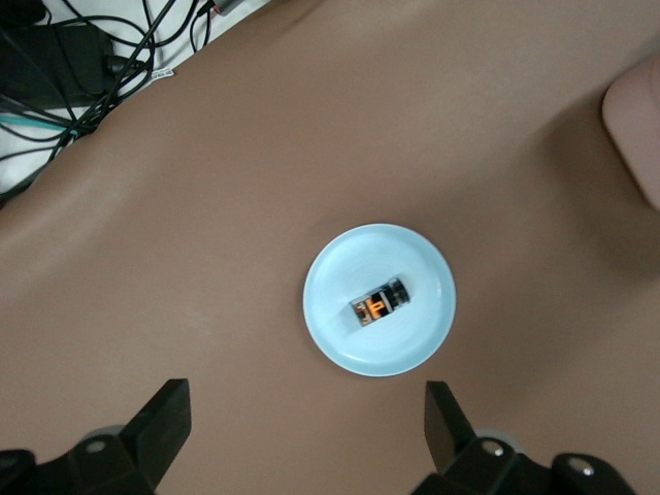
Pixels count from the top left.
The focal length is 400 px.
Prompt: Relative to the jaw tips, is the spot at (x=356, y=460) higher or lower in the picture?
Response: The spot at (x=356, y=460) is lower in the picture.

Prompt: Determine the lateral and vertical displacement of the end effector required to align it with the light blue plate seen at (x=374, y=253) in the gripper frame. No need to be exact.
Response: To center the light blue plate seen at (x=374, y=253) on the tool axis, the gripper moves 6 centimetres to the right and 3 centimetres up.

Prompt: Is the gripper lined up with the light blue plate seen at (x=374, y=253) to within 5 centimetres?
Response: no

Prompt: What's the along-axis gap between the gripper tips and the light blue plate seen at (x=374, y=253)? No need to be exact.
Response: Depth-wise, along the approach, the light blue plate seen at (x=374, y=253) lies in front of the fingers by 34 centimetres.

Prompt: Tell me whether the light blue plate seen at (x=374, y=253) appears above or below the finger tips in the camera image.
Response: The light blue plate seen at (x=374, y=253) appears above the finger tips in the camera image.

